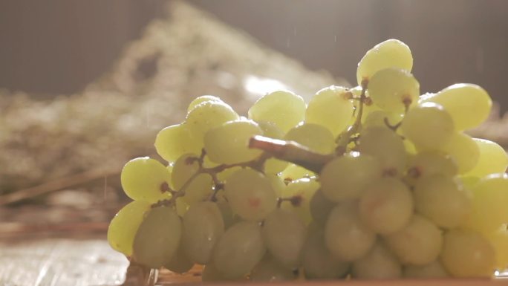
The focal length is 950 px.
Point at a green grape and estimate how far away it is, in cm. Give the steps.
Location: (463, 104)
Opposite edges: (422, 97), (489, 111)
Apparent span = √((489 − 422)² + (111 − 97)²) = 68 px
True span ≈ 2.5 cm
Depth = focal length × true span / apparent span = 950 × 2.5 / 68 = 34.9 cm
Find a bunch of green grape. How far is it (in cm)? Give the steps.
Location: (333, 203)
Opposite edges: (114, 218), (506, 167)
Apparent span = √((506 − 114)² + (218 − 167)²) = 395 px
True span ≈ 14.6 cm
Depth = focal length × true span / apparent span = 950 × 14.6 / 395 = 35.1 cm
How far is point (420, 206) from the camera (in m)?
0.335
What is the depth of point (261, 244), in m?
0.349
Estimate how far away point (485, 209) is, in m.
0.347
